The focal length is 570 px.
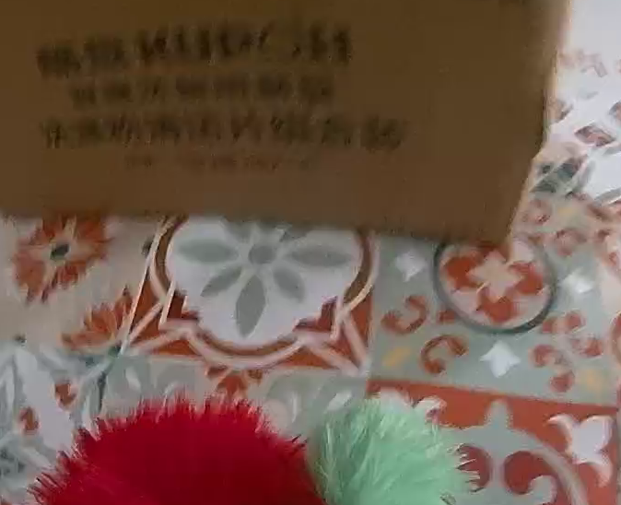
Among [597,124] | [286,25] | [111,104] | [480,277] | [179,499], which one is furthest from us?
[597,124]

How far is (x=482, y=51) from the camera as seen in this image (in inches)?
6.02

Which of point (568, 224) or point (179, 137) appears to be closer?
point (179, 137)

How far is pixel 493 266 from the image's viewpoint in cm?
21.8

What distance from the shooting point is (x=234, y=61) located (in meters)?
0.170

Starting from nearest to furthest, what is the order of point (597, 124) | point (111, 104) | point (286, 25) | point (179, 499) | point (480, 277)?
point (179, 499)
point (286, 25)
point (111, 104)
point (480, 277)
point (597, 124)

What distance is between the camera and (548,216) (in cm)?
23.3

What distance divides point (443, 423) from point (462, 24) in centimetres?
12.3

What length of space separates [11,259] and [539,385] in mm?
230

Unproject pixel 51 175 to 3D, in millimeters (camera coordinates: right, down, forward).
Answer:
(-108, -37, 225)

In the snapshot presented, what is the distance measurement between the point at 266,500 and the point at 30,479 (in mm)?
133

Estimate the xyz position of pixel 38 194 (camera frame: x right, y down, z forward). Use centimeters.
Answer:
(-12.1, -3.1, 23.7)

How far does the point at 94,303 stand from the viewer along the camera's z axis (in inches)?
8.53

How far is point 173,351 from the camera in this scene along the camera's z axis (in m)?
0.201

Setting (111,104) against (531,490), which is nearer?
(531,490)

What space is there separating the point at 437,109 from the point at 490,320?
79 millimetres

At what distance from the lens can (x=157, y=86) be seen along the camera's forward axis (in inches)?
7.16

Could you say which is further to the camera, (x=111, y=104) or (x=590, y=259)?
(x=590, y=259)

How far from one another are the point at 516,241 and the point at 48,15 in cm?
19.1

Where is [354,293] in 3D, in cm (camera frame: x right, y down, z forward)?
(1.6, 1.5, 21.2)

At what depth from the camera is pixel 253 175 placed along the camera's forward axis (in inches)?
8.34

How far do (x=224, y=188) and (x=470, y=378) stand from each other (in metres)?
0.115

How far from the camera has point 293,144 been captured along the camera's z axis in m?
0.196
